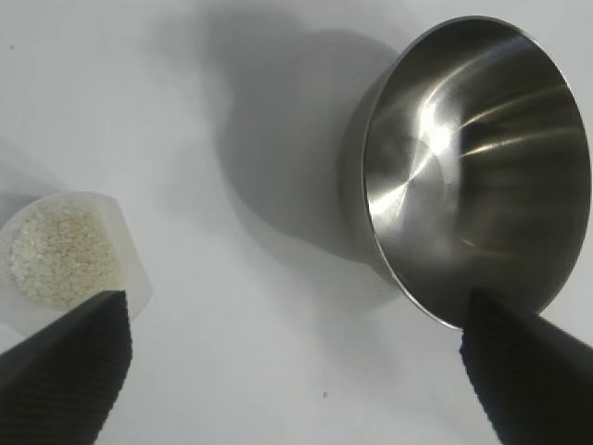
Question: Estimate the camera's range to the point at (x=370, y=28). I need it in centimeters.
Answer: 37.5 cm from the camera.

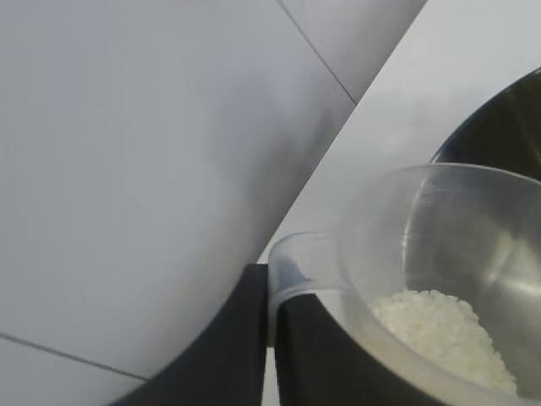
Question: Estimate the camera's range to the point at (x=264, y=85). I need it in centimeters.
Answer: 46.1 cm from the camera.

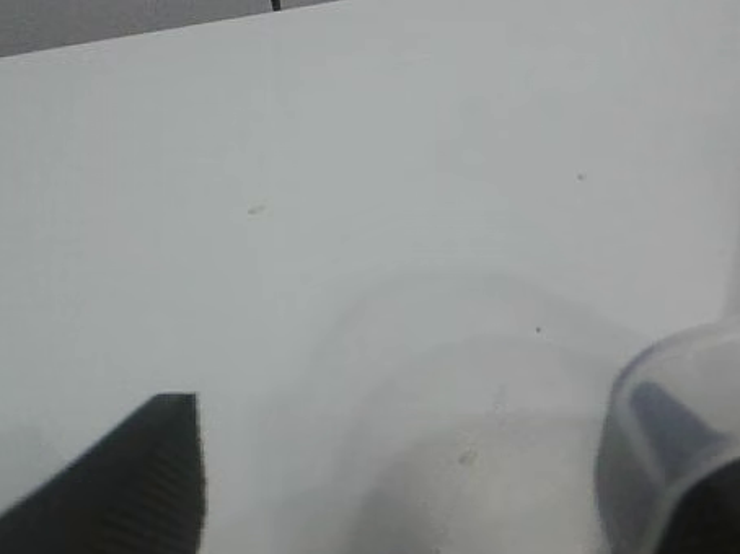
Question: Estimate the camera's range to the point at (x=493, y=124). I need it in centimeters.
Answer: 27.8 cm from the camera.

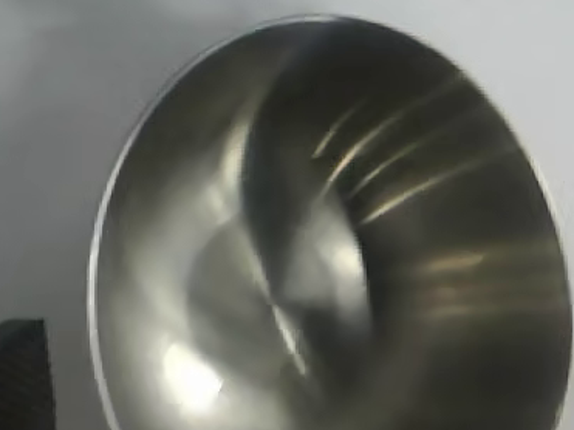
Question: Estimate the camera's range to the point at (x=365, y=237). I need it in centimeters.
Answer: 35.1 cm from the camera.

